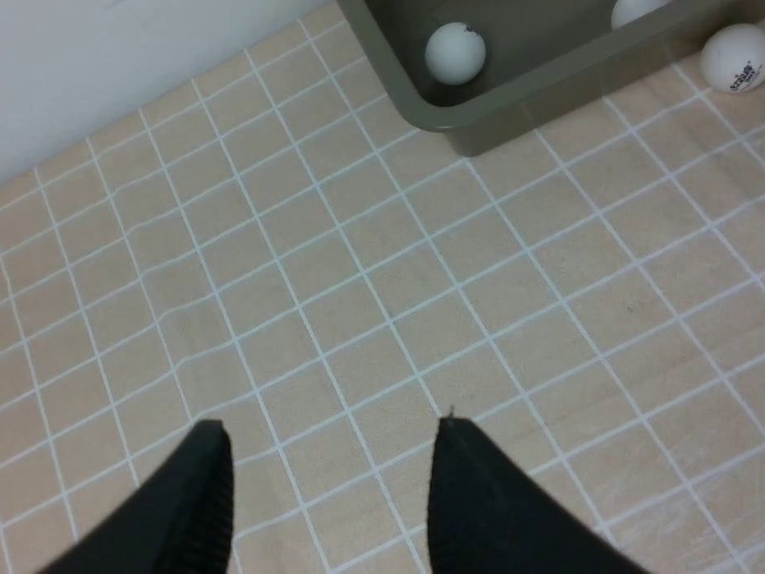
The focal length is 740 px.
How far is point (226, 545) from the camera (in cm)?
11.0
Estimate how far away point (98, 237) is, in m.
0.553
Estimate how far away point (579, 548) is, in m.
0.079
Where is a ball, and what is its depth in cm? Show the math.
Pixel: (455, 53)
Edge pixels: (434, 33), (475, 75)
Apparent size = sqrt((475 - 434)**2 + (75 - 33)**2) = 59 px
True size ~ 3.9 cm
Depth = focal length * true size / apparent size = 740 * 3.9 / 59 = 48.9 cm
